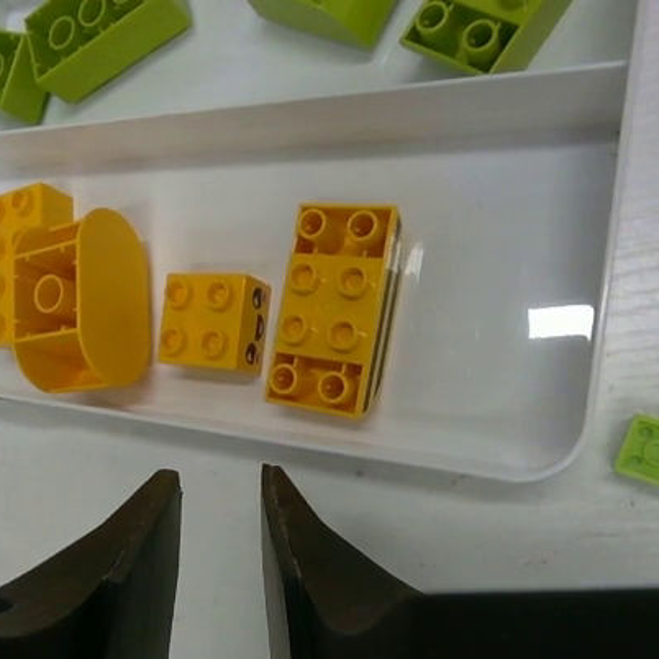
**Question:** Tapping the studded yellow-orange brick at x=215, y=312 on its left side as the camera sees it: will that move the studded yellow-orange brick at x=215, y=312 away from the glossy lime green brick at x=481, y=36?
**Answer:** no

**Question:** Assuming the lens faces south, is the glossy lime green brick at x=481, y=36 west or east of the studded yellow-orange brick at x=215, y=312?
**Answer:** west

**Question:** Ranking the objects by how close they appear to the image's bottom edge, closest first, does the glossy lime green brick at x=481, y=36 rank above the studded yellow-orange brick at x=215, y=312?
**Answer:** no

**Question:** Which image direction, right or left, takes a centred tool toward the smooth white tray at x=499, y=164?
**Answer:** right

